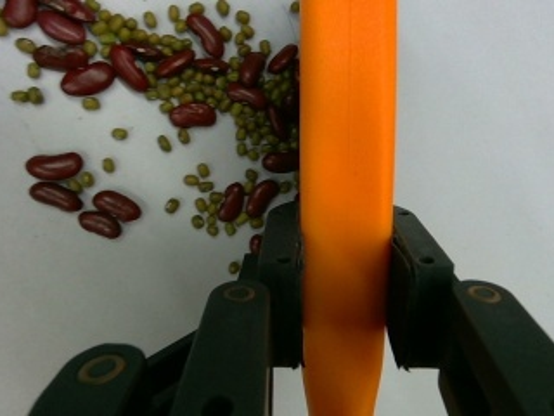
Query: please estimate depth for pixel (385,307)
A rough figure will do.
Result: approximately 84 mm
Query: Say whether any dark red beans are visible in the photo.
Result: Yes, there are several dark red beans.
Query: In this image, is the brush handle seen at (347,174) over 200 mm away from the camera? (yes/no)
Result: no
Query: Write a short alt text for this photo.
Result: A dark gripper holds a long orange object over a pale surface scattered with red and green beans.
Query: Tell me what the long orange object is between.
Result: It is between the two dark jaws of the gripper.
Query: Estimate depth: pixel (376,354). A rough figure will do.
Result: approximately 85 mm
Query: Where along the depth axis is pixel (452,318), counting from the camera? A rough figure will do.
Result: approximately 66 mm
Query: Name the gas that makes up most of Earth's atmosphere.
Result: Nitrogen
